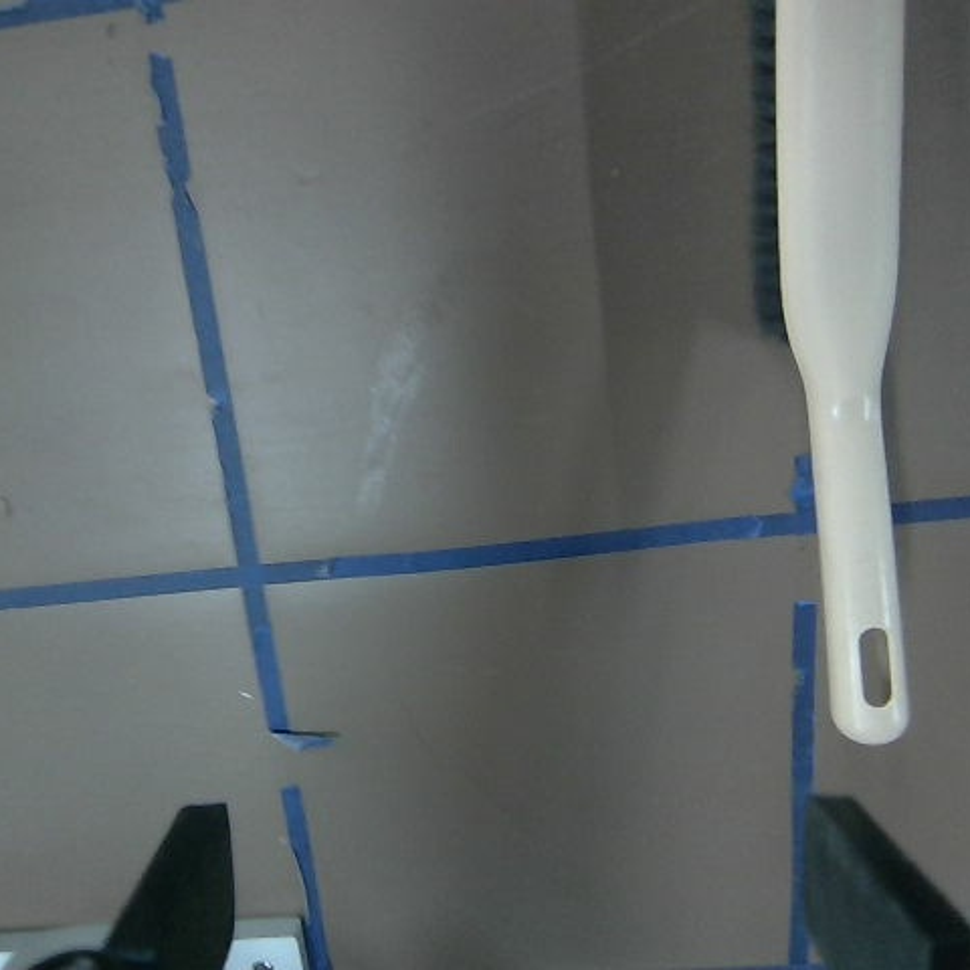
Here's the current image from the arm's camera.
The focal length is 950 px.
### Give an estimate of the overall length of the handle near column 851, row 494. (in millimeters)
About 128 mm

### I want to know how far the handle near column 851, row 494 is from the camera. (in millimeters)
About 338 mm

